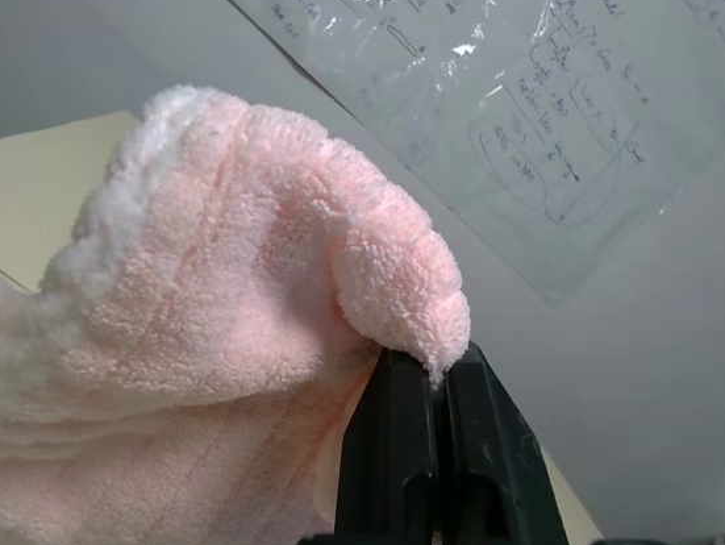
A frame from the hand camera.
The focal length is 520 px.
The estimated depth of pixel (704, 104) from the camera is 122.0 cm.
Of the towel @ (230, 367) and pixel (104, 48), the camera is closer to the towel @ (230, 367).
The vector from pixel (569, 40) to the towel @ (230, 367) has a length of 127.5 cm.
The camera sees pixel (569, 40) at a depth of 115.8 cm.
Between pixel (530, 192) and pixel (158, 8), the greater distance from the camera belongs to pixel (530, 192).
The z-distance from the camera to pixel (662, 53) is 117.0 cm.
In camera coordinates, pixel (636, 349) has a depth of 152.8 cm.
